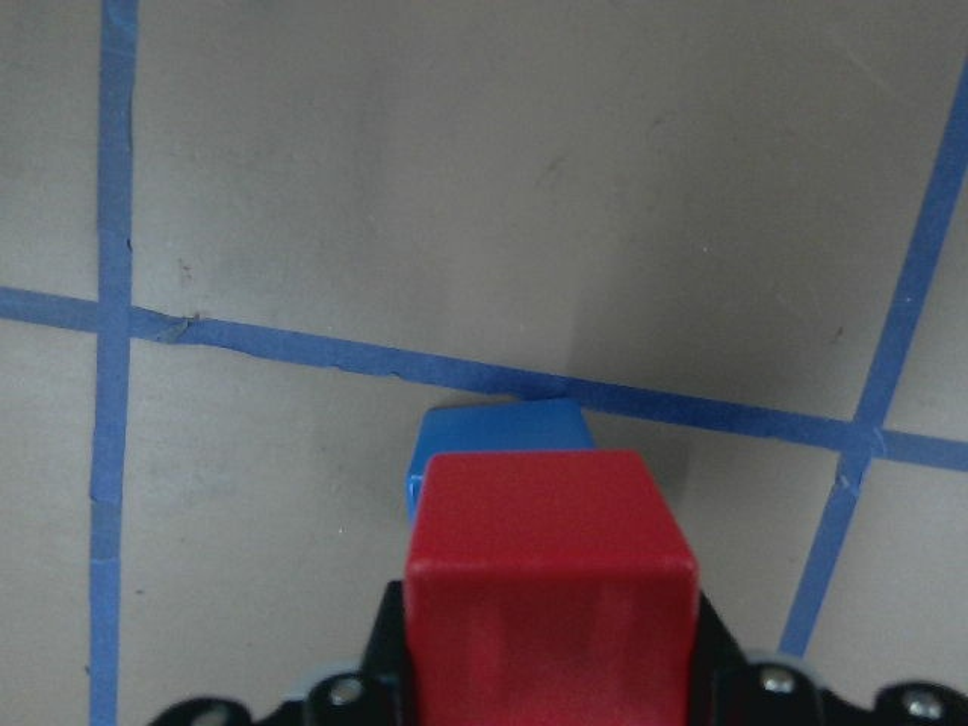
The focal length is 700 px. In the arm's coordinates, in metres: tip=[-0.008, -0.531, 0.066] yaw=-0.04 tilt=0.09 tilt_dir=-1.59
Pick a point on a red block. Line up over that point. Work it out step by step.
Red block: pixel (545, 561)
Spot straight below the gripper: (538, 616)
Gap right in the image ≈ -0.001 m
Gap up in the image ≈ 0.030 m
Image right, in the arm's axes = (cos(yaw), sin(yaw)) = (cos(-0.04), sin(-0.04)) = (0.999, -0.040)
Image up, in the arm's axes = (-sin(yaw), cos(yaw)) = (0.040, 0.999)
Move = gap right × image right + gap up × image up = -0.001 × (0.999, -0.040) + 0.030 × (0.040, 0.999) = (0.000, 0.030) m
New position = tip + move = (-0.008, -0.531) + (0.000, 0.030) = (-0.008, -0.501) m
Length of the move = √(0.000² + 0.030²) = 0.030 m
Lined up already (within 0.02 m)? 0.030 ≥ 0.02, so no
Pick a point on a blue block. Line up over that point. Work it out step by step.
Blue block: pixel (499, 433)
Spot straight below the gripper: (538, 616)
Gap right in the image ≈ -0.008 m
Gap up in the image ≈ 0.030 m
Image right, in the arm's axes = (cos(yaw), sin(yaw)) = (cos(-0.04), sin(-0.04)) = (0.999, -0.040)
Image up, in the arm's axes = (-sin(yaw), cos(yaw)) = (0.040, 0.999)
Move = gap right × image right + gap up × image up = -0.008 × (0.999, -0.040) + 0.030 × (0.040, 0.999) = (-0.007, 0.030) m
New position = tip + move = (-0.008, -0.531) + (-0.007, 0.030) = (-0.015, -0.501) m
Length of the move = √((-0.007)² + 0.030²) = 0.031 m
Lined up already (within 0.02 m)? 0.031 ≥ 0.02, so no
